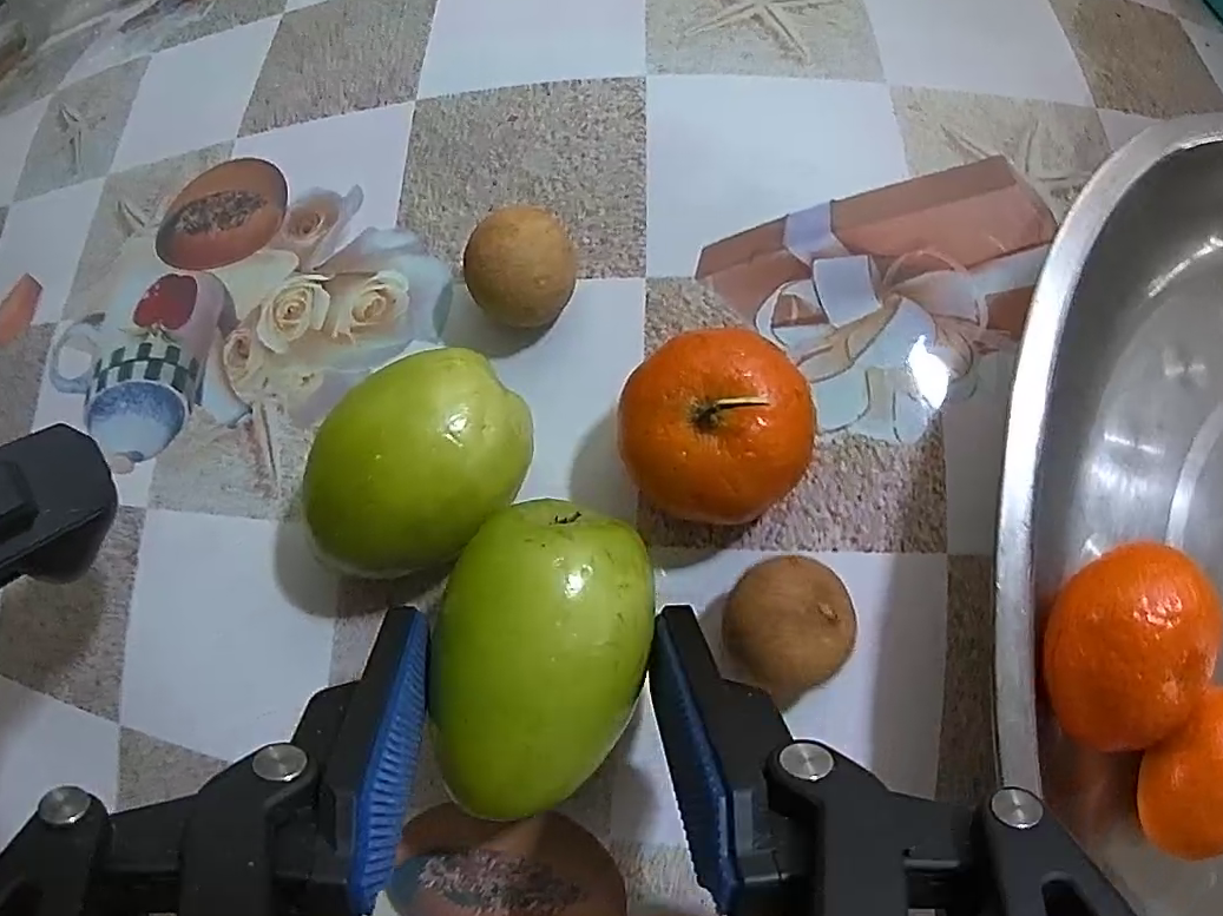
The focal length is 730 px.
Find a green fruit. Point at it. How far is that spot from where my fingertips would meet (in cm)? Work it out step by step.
Where the fingertips would meet: pixel (538, 641), depth ≈ 12.9 cm
Green fruit: pixel (545, 618), depth ≈ 10.9 cm
Ahead = object depth - fingertip depth = 10.9 - 12.9 = -2.0 cm
Right of the fingertips ≈ 0.1 cm
Down from the fingertips ≈ -1.0 cm
Straight-line distance = √(ahead² + right² + down²) = √((-2.0)² + 0.1² + (-1.0)²) = 2.2 cm
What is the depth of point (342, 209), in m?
0.193
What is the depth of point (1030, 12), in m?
0.156
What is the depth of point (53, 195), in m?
0.237
